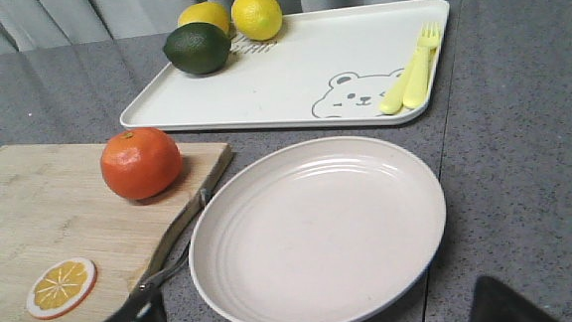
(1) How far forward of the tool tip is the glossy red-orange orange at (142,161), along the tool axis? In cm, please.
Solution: The gripper's remaining advance to be level with the glossy red-orange orange at (142,161) is 32.6 cm.
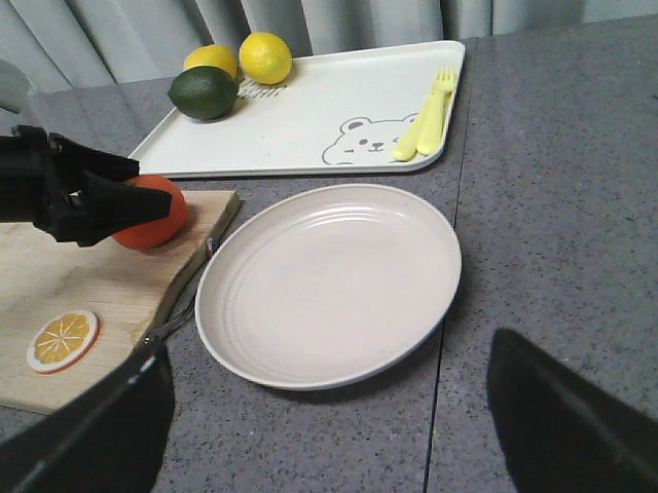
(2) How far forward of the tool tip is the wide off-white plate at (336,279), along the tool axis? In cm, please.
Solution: The gripper's remaining advance to be level with the wide off-white plate at (336,279) is 25.4 cm.
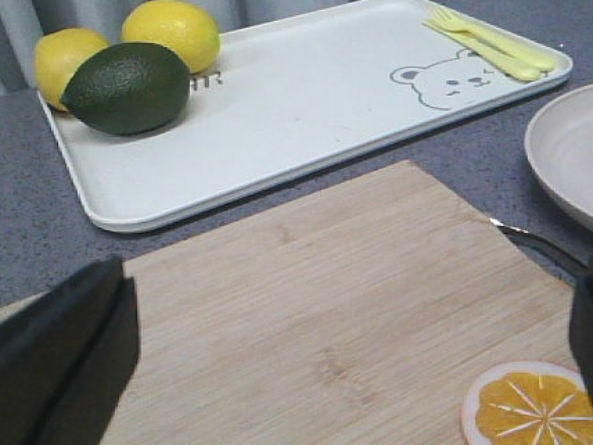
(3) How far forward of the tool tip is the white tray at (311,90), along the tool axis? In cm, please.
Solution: The gripper's remaining advance to be level with the white tray at (311,90) is 43.1 cm.
